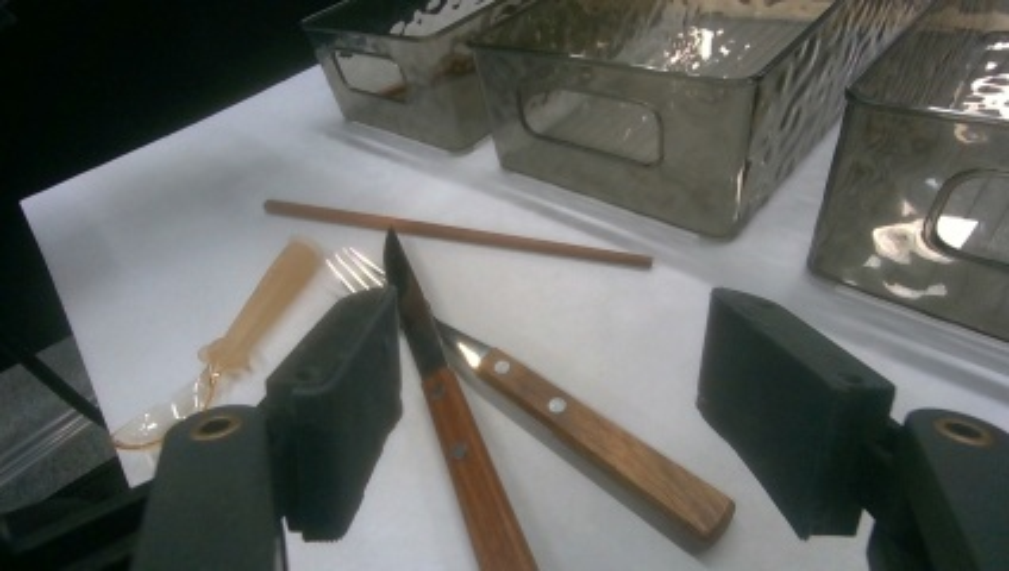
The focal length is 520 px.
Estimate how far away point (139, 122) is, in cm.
80.7
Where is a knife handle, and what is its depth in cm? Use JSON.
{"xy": [491, 524], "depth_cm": 15.4}
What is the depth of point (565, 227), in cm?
26.7
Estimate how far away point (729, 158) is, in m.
0.207
